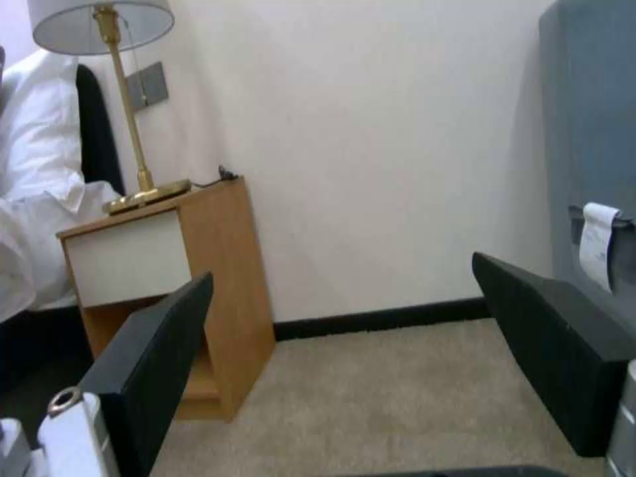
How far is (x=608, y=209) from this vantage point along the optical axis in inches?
18.45

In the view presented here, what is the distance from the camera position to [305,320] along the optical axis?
1079 millimetres

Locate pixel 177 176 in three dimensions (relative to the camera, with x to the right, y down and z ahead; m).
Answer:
(-0.479, -0.148, 1.107)

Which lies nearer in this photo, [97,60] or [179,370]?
[179,370]

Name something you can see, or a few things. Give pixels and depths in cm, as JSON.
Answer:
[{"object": "white tag", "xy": [597, 245], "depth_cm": 49.1}]

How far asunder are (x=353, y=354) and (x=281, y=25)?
28.92 inches

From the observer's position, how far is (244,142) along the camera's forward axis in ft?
3.35

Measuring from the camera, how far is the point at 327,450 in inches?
26.43

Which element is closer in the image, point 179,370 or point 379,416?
point 179,370

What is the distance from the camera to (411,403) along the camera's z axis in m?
0.72

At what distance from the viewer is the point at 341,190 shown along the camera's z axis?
970 mm

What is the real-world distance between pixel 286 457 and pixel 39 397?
0.78 meters

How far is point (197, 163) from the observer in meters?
1.08

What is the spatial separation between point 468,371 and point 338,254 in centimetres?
42.9

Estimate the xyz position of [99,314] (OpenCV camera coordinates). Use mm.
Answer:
(-618, 169, 918)

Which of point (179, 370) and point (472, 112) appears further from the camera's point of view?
point (472, 112)

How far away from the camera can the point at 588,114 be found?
62.6cm

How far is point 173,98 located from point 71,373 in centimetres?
73.3
